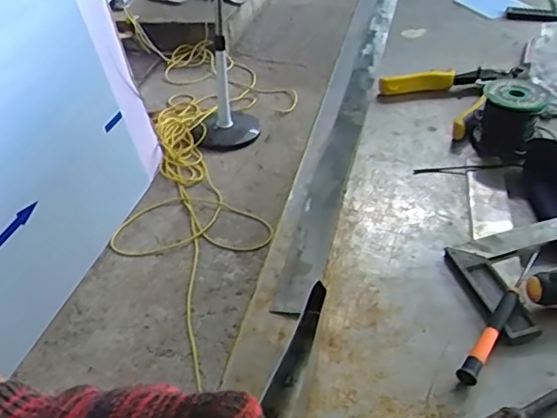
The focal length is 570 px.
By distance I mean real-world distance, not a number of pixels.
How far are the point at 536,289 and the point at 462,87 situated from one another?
40.9cm

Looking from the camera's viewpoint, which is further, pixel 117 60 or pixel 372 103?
pixel 117 60

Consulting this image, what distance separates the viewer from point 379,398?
41.4 cm

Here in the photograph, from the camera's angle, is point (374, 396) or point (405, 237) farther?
point (405, 237)

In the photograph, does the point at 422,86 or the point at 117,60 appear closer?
the point at 422,86

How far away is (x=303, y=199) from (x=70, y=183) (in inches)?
60.99

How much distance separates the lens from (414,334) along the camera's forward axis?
0.460 metres

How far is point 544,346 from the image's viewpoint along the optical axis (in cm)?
44.8

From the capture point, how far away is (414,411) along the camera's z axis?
1.329 feet

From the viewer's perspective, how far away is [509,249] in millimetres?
528

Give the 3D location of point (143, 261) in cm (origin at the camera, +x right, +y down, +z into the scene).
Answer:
(-39.6, 15.3, 168.6)

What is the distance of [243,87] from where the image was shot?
2592mm

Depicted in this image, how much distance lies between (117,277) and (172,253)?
0.566 feet

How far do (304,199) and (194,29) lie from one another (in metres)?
2.410

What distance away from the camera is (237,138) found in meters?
2.293

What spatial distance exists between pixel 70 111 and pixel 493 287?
1.695 meters

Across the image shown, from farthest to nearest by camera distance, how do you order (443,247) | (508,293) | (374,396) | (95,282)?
(95,282)
(443,247)
(508,293)
(374,396)

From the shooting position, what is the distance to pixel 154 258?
66.83 inches

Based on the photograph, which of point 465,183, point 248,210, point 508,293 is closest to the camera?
point 508,293

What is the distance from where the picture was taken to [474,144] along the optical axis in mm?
690

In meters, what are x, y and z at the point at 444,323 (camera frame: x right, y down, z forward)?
(0.135, 0.093, 0.466)

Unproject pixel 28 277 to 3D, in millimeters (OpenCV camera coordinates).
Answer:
(-873, 241, 2002)

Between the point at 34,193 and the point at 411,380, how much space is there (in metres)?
1.862
